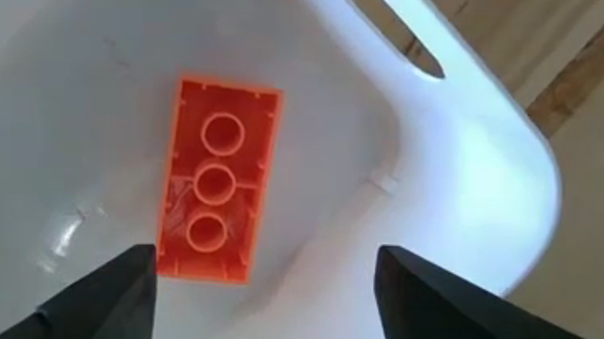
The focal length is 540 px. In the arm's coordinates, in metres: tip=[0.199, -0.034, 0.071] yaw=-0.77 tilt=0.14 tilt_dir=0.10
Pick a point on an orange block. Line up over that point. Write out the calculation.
Orange block: at (228, 113)
Going straight down, the gripper lands at: (242, 196)
Offset right in the image: about -0.005 m
Offset up in the image: about 0.025 m
Image right, in the arm's axes = (cos(yaw), sin(yaw)) = (cos(-0.77), sin(-0.77)) = (0.718, -0.696)
Image up, in the arm's axes = (-sin(yaw), cos(yaw)) = (0.696, 0.718)
Move = offset right * image right + offset up * image up = -0.005 * (0.718, -0.696) + 0.025 * (0.696, 0.718) = (0.014, 0.021) m
Goal = tip + move = (0.199, -0.034) + (0.014, 0.021) = (0.213, -0.013) m
Distance to move = sqrt(0.014^2 + 0.021^2) = 0.025 m
Lined up already (within 0.02 m)? 0.025 >= 0.02, so no
